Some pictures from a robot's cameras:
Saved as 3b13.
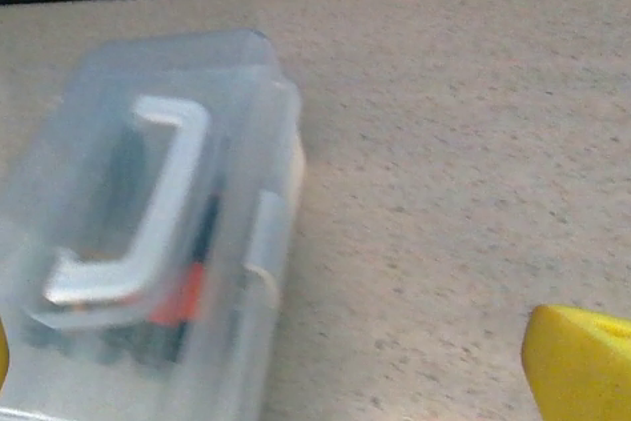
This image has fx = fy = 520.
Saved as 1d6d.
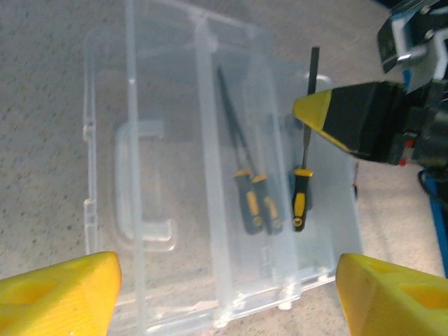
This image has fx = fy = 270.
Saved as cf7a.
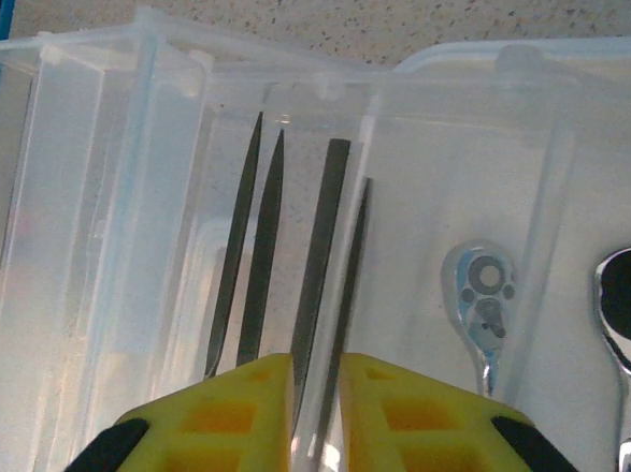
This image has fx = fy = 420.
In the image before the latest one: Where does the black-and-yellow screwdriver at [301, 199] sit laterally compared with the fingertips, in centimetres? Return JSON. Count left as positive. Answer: {"left_cm": -6.9}
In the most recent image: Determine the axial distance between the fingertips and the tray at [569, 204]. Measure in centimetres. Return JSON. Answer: {"estimate_cm": 7.4}
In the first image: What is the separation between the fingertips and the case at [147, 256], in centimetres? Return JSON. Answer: {"estimate_cm": 15.9}
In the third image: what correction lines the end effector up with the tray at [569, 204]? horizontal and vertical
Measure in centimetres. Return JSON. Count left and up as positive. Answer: {"left_cm": -9.5, "up_cm": 0.8}
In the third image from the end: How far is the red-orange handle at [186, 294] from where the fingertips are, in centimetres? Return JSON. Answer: {"estimate_cm": 16.4}
